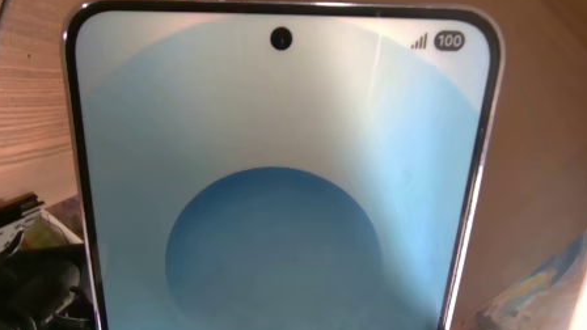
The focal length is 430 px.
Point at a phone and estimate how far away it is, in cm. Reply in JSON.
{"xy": [282, 119], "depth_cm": 7.2}
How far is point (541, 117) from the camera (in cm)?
79.4
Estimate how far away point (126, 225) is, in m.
0.080
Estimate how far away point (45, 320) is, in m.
0.471
